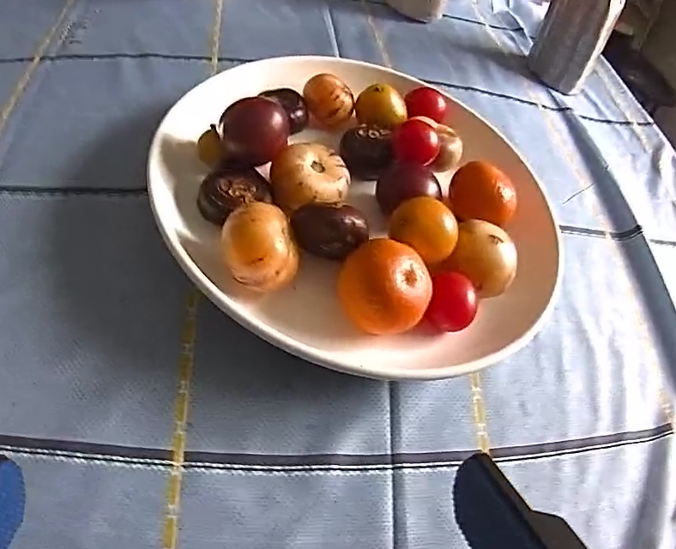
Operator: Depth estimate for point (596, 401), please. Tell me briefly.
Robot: The camera is separated from point (596, 401) by 11.8 inches.
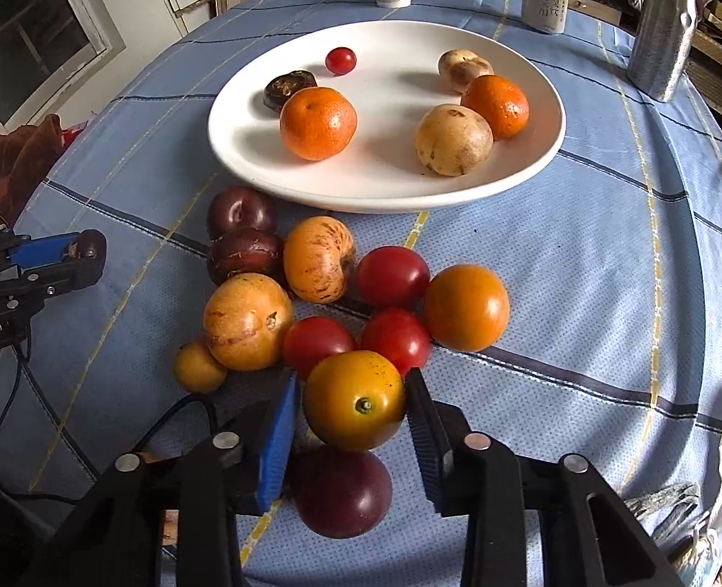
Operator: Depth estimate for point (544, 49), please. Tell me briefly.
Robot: The camera is separated from point (544, 49) by 11.2 inches.
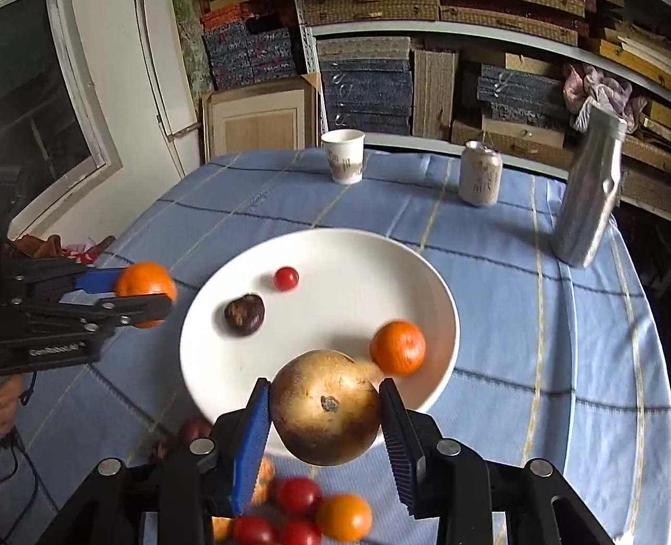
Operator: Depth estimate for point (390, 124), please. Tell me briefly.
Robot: The camera is separated from point (390, 124) by 51.1 inches.
